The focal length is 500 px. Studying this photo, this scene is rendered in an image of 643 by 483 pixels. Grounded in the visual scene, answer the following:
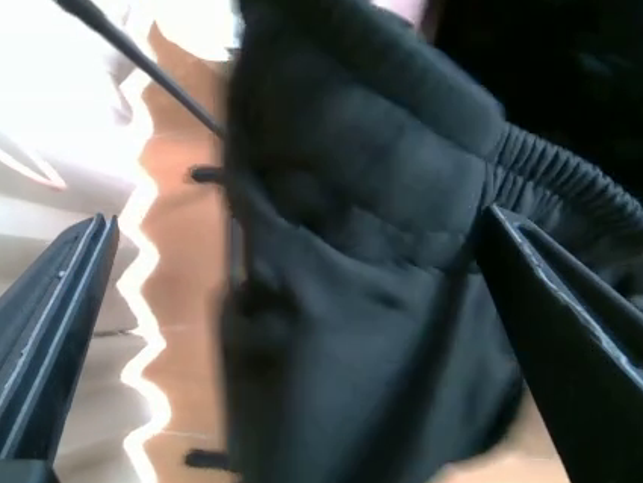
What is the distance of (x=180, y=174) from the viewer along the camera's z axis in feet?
4.313

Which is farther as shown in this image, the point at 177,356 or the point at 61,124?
the point at 177,356

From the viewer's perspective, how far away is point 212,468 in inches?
47.21

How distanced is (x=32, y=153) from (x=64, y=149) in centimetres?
9.6

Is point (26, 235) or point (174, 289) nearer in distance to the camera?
point (26, 235)

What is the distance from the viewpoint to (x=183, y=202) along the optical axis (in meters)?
1.304

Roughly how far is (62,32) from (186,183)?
0.476 meters

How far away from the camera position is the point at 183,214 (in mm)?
1300

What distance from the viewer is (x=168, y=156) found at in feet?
4.355

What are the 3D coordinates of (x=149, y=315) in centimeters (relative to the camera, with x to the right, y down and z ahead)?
(-46.9, 20.2, 128.2)

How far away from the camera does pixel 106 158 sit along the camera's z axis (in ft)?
3.801

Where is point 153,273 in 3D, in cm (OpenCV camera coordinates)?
(-46.1, 8.7, 129.7)

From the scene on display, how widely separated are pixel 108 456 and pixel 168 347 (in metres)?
0.300

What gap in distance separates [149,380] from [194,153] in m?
0.629

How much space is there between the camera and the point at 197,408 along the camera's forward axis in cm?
123.6

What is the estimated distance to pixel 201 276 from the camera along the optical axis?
127.3 cm

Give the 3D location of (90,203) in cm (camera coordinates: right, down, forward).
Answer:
(-54.0, -8.9, 108.7)

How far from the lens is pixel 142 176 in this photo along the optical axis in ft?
4.335

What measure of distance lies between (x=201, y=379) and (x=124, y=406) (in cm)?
20.8

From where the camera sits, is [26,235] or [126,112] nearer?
[26,235]

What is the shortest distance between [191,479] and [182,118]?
0.962m
